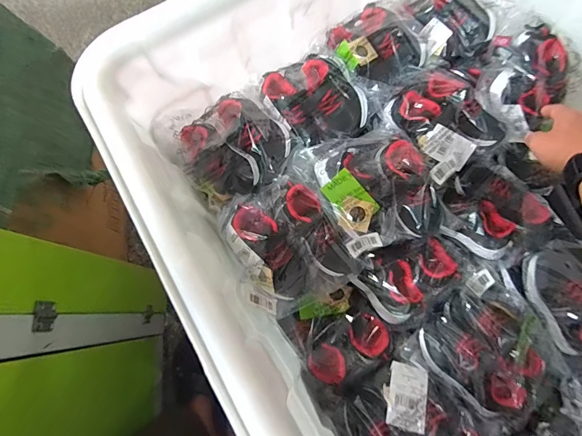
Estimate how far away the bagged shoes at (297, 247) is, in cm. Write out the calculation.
Edges: (261, 189), (317, 301)
True size ≈ 18.3 cm
Size in the image = sqrt((317 - 261)^2 + (301 - 189)^2) = 125 px
Focal length ≈ 380 px
Distance from the camera = focal length * true size / size in the image = 380 * 18.3 / 125 = 55.6 cm
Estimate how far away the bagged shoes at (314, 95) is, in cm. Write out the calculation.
Edges: (286, 67), (352, 137)
True size ≈ 16.9 cm
Size in the image = sqrt((352 - 286)^2 + (137 - 67)^2) = 96 px
Distance from the camera = focal length * true size / size in the image = 380 * 16.9 / 96 = 66.9 cm
